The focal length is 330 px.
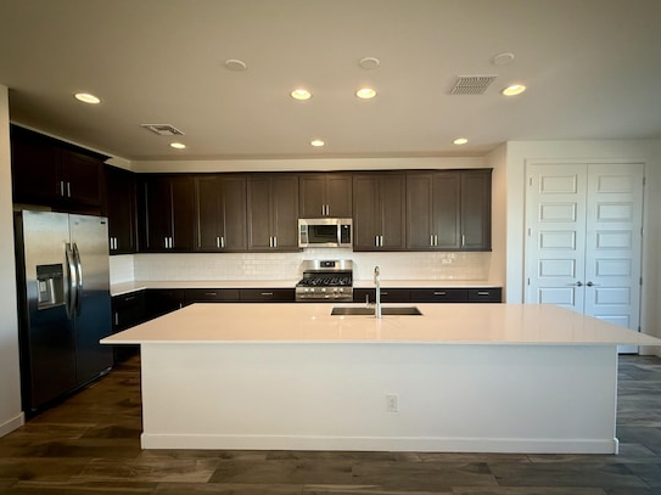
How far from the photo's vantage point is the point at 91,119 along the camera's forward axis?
3.48m

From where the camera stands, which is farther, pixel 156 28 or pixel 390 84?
pixel 390 84

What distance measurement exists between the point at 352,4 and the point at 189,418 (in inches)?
112

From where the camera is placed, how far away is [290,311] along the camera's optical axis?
2.89 m

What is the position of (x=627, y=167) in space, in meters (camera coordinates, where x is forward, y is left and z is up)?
(3.98, -3.75, 1.01)

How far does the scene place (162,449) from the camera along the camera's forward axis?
2.48 metres

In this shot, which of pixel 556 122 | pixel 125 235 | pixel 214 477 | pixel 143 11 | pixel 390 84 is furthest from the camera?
pixel 125 235

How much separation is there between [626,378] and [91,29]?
5.44m

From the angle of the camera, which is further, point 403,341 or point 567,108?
point 567,108

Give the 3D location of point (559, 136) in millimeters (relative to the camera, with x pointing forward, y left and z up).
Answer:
(3878, -2776, 1336)

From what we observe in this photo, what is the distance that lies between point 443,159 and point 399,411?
3.76 meters

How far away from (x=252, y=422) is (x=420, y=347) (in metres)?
1.33

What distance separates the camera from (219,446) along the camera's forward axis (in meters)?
2.46

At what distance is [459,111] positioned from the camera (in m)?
3.09

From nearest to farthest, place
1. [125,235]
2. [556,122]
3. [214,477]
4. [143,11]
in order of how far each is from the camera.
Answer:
1. [143,11]
2. [214,477]
3. [556,122]
4. [125,235]

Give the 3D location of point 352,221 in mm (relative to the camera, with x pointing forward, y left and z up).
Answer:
(4814, -337, 365)

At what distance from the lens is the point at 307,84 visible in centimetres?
261

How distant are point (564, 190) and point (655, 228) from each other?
125cm

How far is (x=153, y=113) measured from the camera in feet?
10.8

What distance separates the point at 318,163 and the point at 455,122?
2.20 meters

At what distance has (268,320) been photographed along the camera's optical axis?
2.61 meters

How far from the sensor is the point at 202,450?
2.45 metres

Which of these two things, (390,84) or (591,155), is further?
(591,155)
